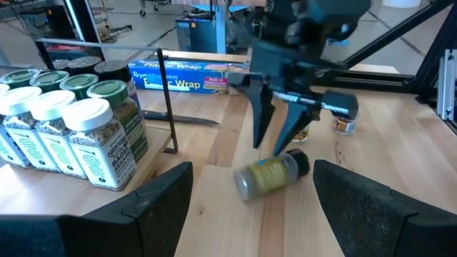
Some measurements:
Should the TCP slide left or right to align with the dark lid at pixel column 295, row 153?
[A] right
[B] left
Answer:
A
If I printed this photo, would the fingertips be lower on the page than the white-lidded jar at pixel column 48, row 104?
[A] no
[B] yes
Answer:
B
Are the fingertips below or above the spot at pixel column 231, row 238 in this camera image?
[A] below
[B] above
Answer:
B
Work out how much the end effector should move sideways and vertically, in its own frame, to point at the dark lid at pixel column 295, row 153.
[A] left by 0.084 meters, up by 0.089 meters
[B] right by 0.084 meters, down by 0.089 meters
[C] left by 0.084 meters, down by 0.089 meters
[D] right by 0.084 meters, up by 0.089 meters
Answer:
B
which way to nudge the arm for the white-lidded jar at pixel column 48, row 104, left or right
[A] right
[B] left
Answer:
B
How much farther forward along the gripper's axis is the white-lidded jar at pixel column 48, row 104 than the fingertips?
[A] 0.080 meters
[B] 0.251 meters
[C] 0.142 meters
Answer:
C
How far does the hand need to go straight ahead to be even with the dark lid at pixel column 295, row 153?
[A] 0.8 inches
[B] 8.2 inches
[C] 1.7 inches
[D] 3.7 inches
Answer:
B
